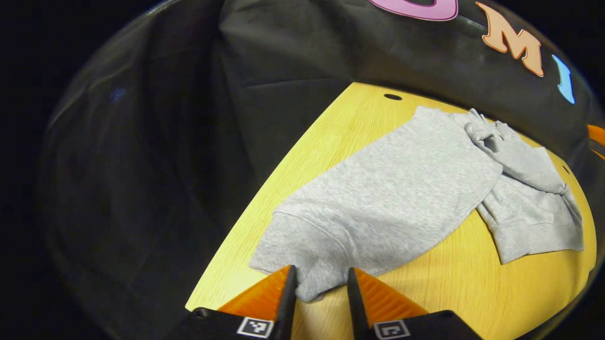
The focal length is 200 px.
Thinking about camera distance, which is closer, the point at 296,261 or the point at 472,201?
the point at 296,261

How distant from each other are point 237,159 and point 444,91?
74.5 centimetres

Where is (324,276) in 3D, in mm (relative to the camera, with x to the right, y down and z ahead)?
(14, 85, 118)

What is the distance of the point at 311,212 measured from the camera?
163 mm

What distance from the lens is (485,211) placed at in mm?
157

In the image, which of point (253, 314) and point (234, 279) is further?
point (234, 279)

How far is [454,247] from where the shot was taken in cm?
13.7

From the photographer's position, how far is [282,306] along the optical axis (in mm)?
76

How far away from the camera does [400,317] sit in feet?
0.19

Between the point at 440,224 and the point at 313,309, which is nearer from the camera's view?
the point at 313,309

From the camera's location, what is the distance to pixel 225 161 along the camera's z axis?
0.61m

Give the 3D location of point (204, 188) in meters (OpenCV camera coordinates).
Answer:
(-0.299, 0.054, 0.540)

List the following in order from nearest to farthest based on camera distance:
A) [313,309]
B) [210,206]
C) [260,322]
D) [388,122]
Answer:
[260,322]
[313,309]
[388,122]
[210,206]

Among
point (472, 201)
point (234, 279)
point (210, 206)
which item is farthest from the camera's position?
point (210, 206)

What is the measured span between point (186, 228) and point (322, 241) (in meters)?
0.50

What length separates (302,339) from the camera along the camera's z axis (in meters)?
0.09

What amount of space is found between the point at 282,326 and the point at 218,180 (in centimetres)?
59.8

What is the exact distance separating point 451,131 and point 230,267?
409 mm

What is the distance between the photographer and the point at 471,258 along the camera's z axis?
123 millimetres

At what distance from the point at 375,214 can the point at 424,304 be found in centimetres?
10.7

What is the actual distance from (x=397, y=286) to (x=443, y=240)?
75 millimetres

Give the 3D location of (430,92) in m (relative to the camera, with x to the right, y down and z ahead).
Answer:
(0.396, -0.304, 0.491)

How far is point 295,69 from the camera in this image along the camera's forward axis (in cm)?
52.7
